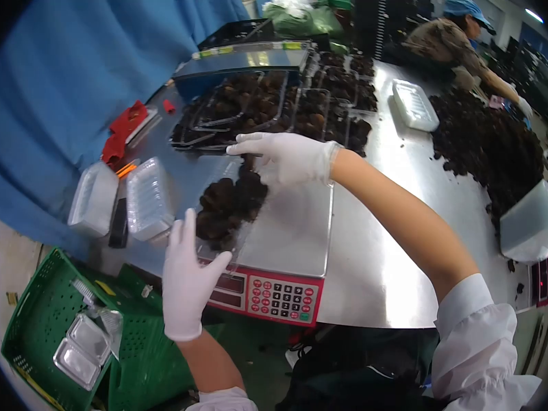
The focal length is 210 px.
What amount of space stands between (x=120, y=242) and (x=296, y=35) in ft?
7.491

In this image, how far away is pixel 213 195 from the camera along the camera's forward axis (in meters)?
0.346

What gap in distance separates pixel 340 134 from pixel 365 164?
0.303 m

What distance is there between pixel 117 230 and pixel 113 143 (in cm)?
40.8

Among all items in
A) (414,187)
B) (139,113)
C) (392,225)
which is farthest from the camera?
(139,113)

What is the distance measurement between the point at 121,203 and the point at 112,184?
0.076 meters

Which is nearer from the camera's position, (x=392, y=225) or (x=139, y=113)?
(x=392, y=225)

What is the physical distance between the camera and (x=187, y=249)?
26.1 centimetres

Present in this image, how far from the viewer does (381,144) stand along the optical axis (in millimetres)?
527

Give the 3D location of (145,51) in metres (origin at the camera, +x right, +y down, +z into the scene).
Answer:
(-0.656, -0.782, 0.696)

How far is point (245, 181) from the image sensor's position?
39.0 cm

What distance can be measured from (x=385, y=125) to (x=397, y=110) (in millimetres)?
116

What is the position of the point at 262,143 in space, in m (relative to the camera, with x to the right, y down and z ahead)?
(-0.015, -0.083, 0.273)

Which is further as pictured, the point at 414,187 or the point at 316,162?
the point at 414,187

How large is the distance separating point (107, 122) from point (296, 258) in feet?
3.093

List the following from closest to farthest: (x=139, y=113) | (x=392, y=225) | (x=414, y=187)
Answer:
1. (x=392, y=225)
2. (x=414, y=187)
3. (x=139, y=113)

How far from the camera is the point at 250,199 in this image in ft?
1.235

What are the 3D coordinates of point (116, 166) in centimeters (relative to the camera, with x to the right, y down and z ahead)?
(-64.2, -15.9, 66.7)

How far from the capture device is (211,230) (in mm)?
319

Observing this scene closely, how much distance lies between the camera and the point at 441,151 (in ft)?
1.611

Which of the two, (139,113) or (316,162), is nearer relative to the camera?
(316,162)

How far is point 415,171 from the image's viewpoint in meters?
0.474

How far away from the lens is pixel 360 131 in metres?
0.514
